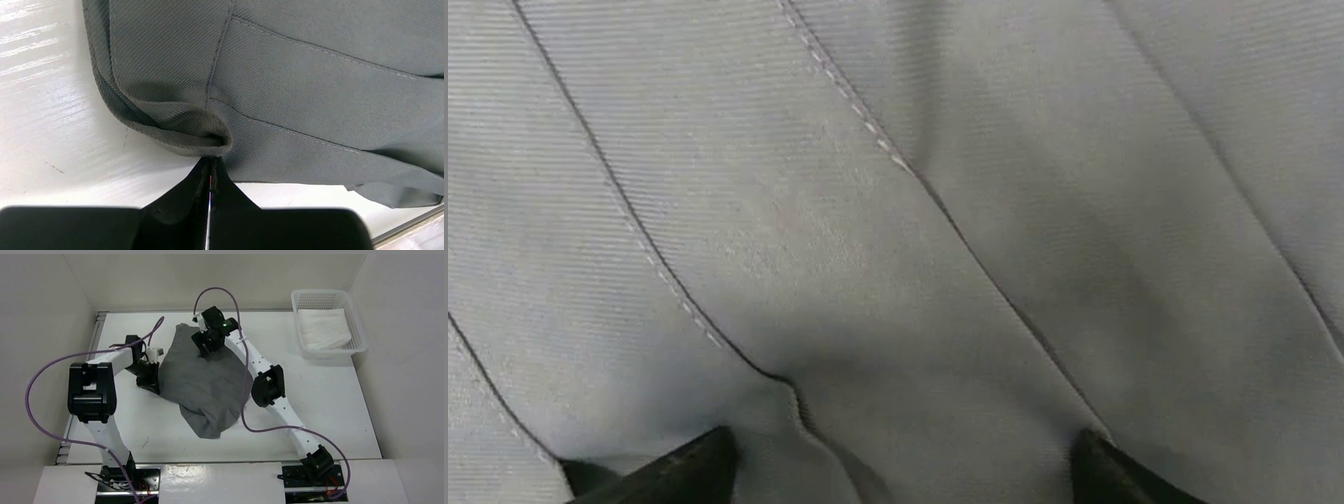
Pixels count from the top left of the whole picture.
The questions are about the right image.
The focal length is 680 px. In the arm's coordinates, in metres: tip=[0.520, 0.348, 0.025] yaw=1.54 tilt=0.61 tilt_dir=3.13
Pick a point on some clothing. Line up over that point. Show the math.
Clothing: at (878, 154)
Going straight down, the gripper lands at: (900, 442)
Gap right in the image ≈ -0.004 m
Gap up in the image ≈ 0.061 m
Image right, in the arm's axes = (cos(yaw), sin(yaw)) = (cos(1.54), sin(1.54)) = (0.031, 1.000)
Image up, in the arm's axes = (-sin(yaw), cos(yaw)) = (-1.000, 0.031)
Move = gap right * image right + gap up * image up = -0.004 * (0.031, 1.000) + 0.061 * (-1.000, 0.031) = (-0.061, -0.002) m
Target = tip + move = (0.520, 0.348) + (-0.061, -0.002) = (0.459, 0.346) m
Distance to move = sqrt((-0.061)^2 + (-0.002)^2) = 0.061 m
Lined up before the move (within 0.02 m)? 0.061 >= 0.02, so no
